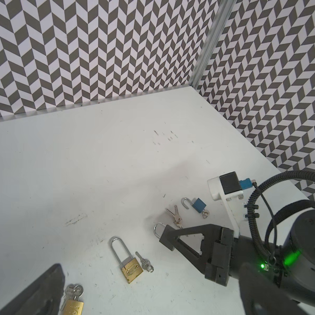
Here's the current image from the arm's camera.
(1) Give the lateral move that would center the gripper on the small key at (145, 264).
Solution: 0.005 m left.
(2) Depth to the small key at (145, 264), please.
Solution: 0.317 m.
